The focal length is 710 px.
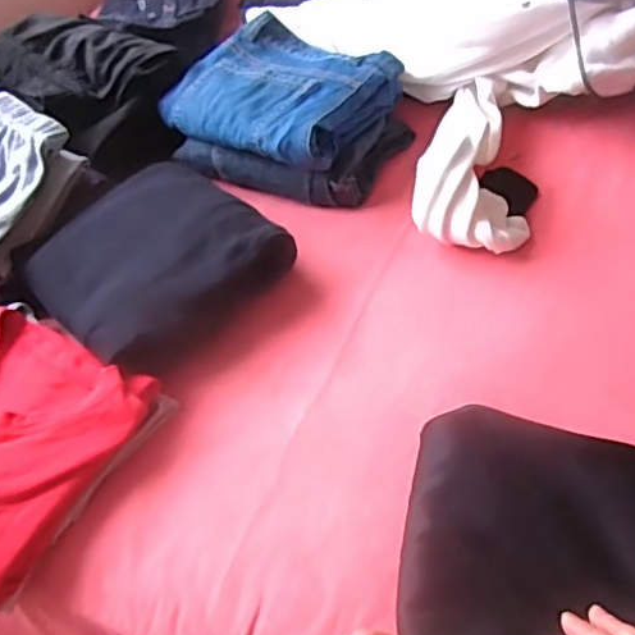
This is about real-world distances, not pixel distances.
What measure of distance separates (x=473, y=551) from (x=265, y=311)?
0.33 metres

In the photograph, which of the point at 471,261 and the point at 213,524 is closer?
the point at 213,524

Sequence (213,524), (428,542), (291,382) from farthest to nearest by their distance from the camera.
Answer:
1. (291,382)
2. (213,524)
3. (428,542)

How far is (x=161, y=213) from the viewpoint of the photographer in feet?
2.55

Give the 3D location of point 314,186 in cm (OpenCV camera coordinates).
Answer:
(0.0, -14.6, 80.9)

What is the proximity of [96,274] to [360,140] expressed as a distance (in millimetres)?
315

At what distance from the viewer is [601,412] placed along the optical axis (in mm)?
595

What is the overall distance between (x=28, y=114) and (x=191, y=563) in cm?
51.8

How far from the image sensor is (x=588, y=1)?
741 millimetres

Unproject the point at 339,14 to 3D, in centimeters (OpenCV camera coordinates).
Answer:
(3.5, -40.8, 97.1)

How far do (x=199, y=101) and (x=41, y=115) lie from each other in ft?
0.54

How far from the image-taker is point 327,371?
0.69 meters

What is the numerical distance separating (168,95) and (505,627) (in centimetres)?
70.5

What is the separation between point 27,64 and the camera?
3.015ft

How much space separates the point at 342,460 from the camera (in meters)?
0.62

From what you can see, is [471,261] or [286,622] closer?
[286,622]

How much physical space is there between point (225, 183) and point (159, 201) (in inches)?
4.45

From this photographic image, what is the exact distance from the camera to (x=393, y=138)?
2.822 feet

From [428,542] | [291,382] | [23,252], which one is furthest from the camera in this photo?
[23,252]

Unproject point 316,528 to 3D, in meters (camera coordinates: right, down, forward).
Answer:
(0.002, 0.172, 0.588)

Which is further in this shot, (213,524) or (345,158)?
(345,158)

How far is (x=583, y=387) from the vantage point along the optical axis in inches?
24.34

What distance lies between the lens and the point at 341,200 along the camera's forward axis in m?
0.81
